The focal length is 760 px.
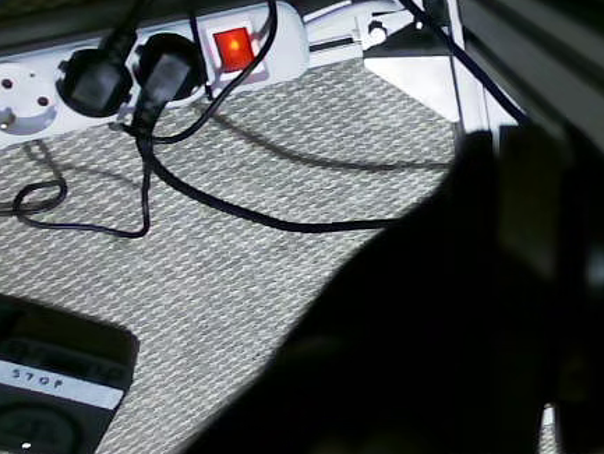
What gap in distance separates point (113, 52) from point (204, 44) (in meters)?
0.048

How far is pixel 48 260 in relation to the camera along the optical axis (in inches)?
25.21

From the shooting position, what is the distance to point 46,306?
0.658m

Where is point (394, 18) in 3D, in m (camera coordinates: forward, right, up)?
(0.473, 0.057, 0.130)

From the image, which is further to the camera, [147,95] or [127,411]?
[127,411]

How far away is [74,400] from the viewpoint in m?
0.659

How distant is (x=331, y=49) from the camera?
0.486 meters

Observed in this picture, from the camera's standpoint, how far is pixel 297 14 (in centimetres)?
46.5

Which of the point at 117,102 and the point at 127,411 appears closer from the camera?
the point at 117,102

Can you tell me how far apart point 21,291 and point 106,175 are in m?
0.115

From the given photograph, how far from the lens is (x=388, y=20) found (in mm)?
475

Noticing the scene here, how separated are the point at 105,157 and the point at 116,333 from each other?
14.8 cm

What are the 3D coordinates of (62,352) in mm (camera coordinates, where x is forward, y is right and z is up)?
(652, -173, -95)

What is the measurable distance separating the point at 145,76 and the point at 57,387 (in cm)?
28.7

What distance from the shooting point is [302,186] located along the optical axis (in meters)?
0.616

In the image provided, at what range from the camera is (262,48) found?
18.71 inches
